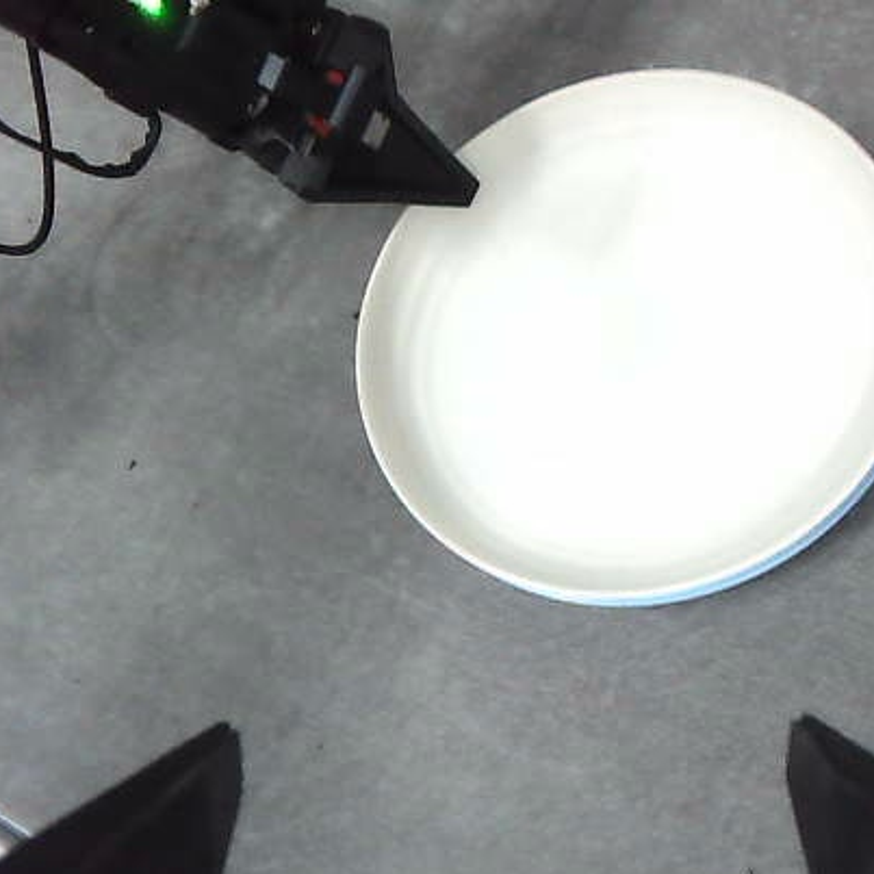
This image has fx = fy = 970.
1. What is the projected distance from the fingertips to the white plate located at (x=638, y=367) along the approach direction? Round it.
27cm.
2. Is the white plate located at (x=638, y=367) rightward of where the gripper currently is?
Yes.
